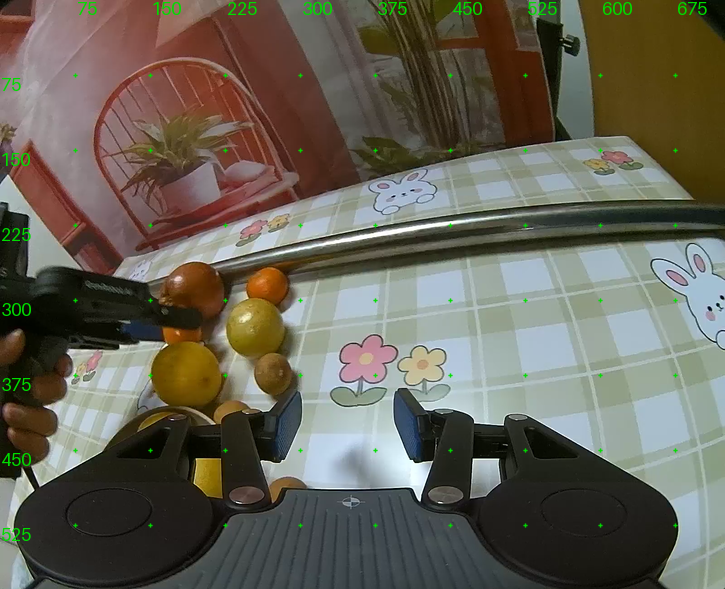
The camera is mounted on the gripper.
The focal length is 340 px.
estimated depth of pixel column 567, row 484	5 centimeters
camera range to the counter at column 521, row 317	20 centimeters
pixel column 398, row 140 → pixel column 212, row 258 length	37 centimeters
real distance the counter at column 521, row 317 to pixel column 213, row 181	63 centimeters
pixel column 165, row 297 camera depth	29 centimeters
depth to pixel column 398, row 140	54 centimeters
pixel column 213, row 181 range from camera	61 centimeters
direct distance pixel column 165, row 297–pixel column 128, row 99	49 centimeters
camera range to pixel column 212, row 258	42 centimeters
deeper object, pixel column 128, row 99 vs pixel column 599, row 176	pixel column 128, row 99
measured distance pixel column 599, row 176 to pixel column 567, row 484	34 centimeters
